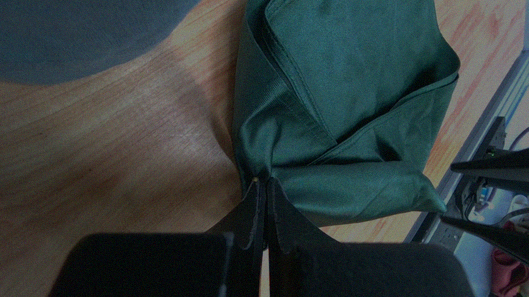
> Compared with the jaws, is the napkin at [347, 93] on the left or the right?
right
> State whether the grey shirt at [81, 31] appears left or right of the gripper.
left
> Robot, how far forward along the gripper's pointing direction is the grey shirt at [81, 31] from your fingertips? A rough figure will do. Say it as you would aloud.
one centimetre
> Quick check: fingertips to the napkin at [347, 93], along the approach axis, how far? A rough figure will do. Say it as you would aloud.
eight centimetres
